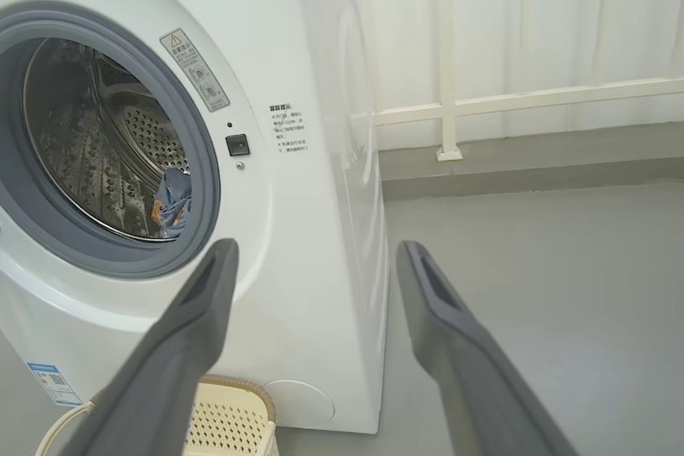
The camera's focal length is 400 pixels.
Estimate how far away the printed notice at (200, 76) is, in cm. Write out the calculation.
True size ≈ 7.9 cm
Edge pixels: (170, 34), (222, 107)
Size in pixels = √((222 - 170)² + (107 - 34)²) = 90 px
Distance from the camera = focal length × true size / size in pixels = 400 × 7.9 / 90 = 35.1 cm
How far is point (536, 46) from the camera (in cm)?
101.2
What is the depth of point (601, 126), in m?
1.117
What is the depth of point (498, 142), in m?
1.174
